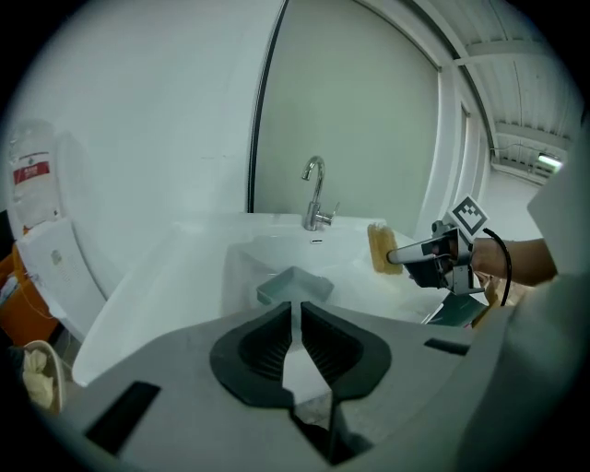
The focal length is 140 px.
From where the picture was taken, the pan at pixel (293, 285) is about 44.9cm away.
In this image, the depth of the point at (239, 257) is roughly 41.3cm.
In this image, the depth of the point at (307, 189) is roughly 67.6cm.
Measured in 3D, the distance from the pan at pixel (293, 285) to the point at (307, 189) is 46.2cm.
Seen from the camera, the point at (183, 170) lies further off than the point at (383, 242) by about 14.7cm.
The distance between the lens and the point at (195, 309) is 19.6cm.
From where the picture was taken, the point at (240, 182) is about 45.2cm away.
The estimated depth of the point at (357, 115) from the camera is 58.1cm.
